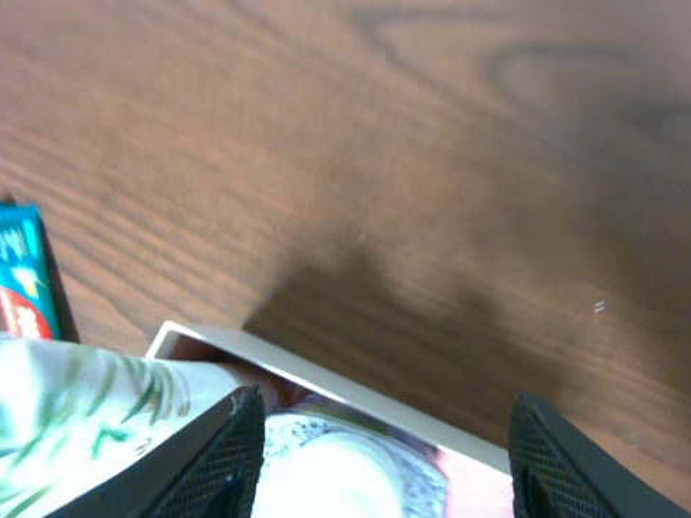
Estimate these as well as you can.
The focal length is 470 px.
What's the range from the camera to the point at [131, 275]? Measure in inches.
11.7 in
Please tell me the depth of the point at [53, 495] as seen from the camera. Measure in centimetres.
10.4 cm
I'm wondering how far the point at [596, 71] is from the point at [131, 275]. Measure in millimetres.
325 mm
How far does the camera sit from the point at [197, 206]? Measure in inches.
11.9 in
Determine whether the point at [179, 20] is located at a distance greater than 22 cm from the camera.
yes
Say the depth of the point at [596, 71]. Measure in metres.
0.292 m
